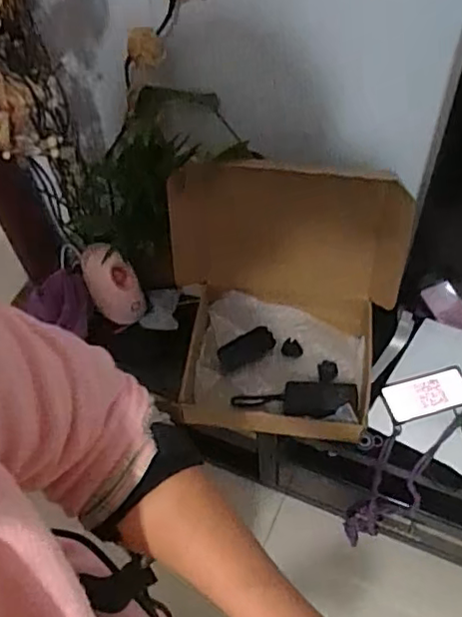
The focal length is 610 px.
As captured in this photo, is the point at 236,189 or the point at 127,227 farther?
the point at 127,227

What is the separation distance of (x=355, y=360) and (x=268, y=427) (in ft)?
0.722

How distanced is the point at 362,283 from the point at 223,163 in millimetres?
345

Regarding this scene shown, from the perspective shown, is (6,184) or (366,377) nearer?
(366,377)

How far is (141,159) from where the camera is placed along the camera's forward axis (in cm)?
107.8

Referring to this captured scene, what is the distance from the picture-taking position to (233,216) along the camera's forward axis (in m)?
1.064

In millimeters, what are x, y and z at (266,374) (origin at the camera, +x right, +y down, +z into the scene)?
(70, 129, 1152)

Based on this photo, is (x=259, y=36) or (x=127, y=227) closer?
(x=259, y=36)

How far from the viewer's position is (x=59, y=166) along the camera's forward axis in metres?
1.178

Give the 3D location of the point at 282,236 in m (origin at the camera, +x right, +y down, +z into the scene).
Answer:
(0.094, -0.126, 1.080)

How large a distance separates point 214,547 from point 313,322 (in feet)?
2.761

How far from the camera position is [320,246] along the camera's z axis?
3.537 ft

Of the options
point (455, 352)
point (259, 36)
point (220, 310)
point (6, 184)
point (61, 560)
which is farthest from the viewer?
point (6, 184)

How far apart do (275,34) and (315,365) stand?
577mm

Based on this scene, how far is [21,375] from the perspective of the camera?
0.276 metres

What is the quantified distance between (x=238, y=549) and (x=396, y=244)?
0.779 meters

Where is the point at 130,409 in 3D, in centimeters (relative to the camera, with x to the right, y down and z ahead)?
(-6.2, 6.3, 37.6)

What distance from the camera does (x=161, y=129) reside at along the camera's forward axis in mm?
1155

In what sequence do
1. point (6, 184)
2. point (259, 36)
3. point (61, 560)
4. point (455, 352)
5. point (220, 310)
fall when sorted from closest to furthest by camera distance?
point (61, 560), point (259, 36), point (455, 352), point (220, 310), point (6, 184)

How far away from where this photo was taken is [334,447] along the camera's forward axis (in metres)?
1.094

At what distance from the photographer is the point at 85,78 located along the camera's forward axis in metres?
1.211

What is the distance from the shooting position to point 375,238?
104.1 cm

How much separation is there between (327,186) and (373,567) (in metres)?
0.851
